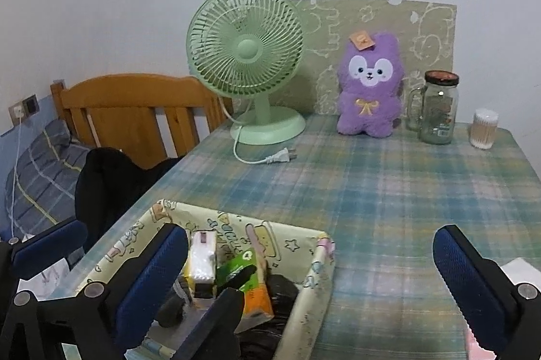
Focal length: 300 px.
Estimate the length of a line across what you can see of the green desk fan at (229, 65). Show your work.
Real size: about 19.8 cm
Opposite edges: (191, 66), (299, 64)
Apparent size = sqrt((299 - 191)^2 + (66 - 64)^2) = 108 px
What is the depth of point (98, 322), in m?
0.05
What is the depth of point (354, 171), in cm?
50.9
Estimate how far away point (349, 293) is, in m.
0.29
